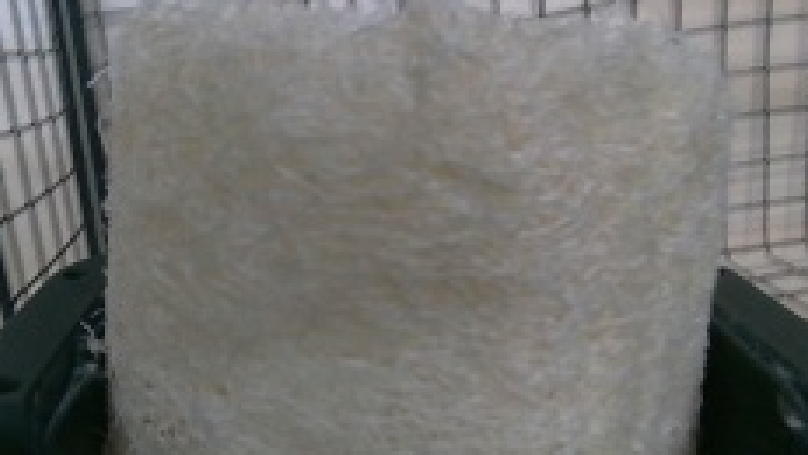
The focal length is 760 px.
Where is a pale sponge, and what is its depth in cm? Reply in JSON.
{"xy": [417, 180], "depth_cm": 6.1}
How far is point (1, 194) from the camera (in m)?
0.197
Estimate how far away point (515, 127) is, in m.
0.060
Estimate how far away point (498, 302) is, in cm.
6.3
